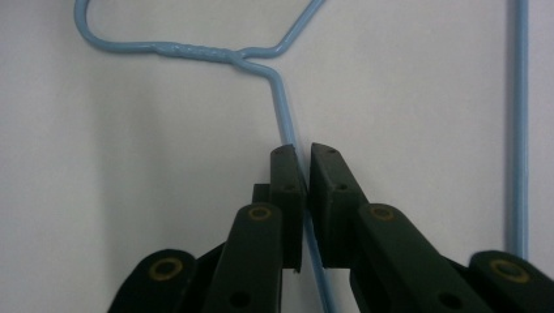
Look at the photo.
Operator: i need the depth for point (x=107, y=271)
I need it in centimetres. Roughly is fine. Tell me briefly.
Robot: Roughly 11 cm.
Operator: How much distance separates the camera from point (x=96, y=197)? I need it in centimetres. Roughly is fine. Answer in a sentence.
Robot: Point (x=96, y=197) sits about 11 cm away.
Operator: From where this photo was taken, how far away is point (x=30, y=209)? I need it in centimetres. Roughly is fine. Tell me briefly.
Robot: Depth: 11 cm.
